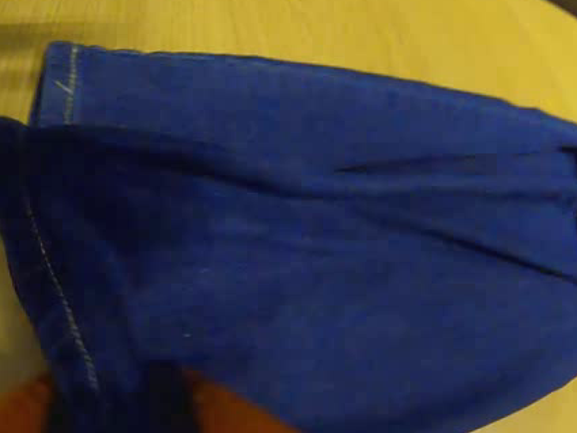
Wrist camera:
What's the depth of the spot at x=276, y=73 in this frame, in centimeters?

18.2 centimeters.

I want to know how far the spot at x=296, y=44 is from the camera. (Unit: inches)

8.5 inches.

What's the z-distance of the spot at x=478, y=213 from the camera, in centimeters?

21.0 centimeters.

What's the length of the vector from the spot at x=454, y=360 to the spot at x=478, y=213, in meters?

0.080 meters.

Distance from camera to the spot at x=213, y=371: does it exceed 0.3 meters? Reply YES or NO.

NO.

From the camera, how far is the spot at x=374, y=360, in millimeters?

164 millimeters.

